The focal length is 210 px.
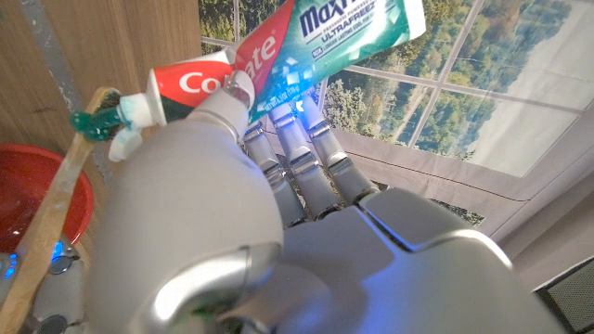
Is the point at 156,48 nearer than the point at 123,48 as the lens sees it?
No

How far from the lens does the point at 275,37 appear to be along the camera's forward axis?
10.6 centimetres

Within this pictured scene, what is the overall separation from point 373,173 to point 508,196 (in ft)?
0.82

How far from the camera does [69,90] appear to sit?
0.27 metres

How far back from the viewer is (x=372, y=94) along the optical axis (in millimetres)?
400

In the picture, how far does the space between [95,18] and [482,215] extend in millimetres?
746

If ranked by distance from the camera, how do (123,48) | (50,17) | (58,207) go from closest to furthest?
(58,207), (50,17), (123,48)

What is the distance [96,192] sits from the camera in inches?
13.36

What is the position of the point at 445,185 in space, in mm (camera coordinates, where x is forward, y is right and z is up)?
(444, 327, -26)

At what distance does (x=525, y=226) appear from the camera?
0.43 meters

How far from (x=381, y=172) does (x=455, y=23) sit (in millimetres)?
266

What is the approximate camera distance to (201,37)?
1.498 feet

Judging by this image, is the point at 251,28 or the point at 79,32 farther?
the point at 251,28

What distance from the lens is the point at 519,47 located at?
303 mm

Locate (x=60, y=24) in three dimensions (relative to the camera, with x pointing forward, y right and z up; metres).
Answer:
(0.246, -0.274, 0.160)

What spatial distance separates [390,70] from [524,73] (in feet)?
0.62

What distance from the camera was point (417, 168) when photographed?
1.457 ft

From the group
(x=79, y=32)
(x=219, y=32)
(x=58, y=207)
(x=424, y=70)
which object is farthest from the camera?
(x=219, y=32)

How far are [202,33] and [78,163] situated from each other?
17.05 inches

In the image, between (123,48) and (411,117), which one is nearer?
(123,48)

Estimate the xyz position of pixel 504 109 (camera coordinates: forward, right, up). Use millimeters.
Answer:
(345, 352, 94)

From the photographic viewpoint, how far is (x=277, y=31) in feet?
0.35

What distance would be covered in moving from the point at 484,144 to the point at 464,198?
4.63 inches
